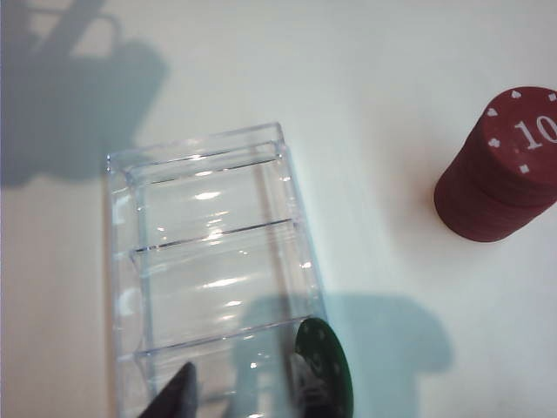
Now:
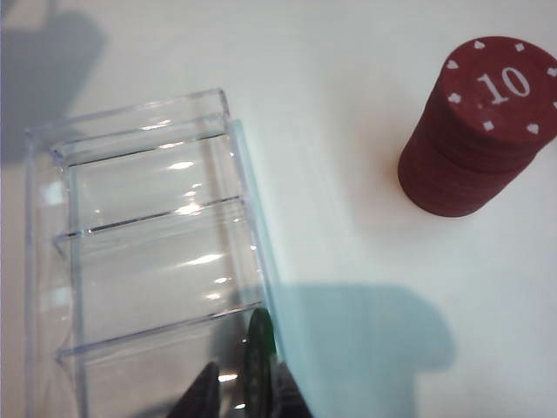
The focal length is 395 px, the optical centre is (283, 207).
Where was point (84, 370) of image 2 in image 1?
[154, 370]
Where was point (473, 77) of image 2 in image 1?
[510, 124]
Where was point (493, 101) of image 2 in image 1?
[529, 146]
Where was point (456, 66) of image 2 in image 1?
[495, 114]
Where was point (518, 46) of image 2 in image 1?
[551, 96]
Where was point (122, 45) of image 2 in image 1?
[181, 76]
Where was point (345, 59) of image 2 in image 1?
[384, 92]
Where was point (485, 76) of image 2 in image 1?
[521, 123]
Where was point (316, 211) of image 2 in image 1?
[358, 232]
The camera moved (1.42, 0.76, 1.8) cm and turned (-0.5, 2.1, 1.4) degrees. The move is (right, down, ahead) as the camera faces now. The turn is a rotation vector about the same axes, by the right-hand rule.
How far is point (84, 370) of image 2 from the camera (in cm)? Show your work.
Match in image 1: (154, 370)
Lens distortion: small
Without the rotation = (154, 370) rotated by (0.5, -2.1, -1.4) degrees = (142, 371)
Disparity in x = 142 − 84 = 58 px
Pixels from centre = 142 − 283 = -141 px
Depth = (focal length × move right − pixels from centre × move ahead) ÷ disparity = (395 × 1.42 − (-141) × 1.8) ÷ 58 = (560.9 − (-253.8)) ÷ 58 = 814.7 ÷ 58 = 14.0 cm
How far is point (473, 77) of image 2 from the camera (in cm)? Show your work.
Match in image 1: (510, 124)
Lens distortion: small
Without the rotation = (510, 124) rotated by (0.5, -2.1, -1.4) degrees = (489, 117)
Disparity in y = 117 − 77 = 40 px
Pixels from centre = 117 − 207 = -90 px
Depth = (focal length × move down − pixels from centre × move ahead) ÷ disparity = (395 × 0.76 − (-90) × 1.8) ÷ 40 = (300.2 − (-162)) ÷ 40 = 462.2 ÷ 40 = 11.6 cm
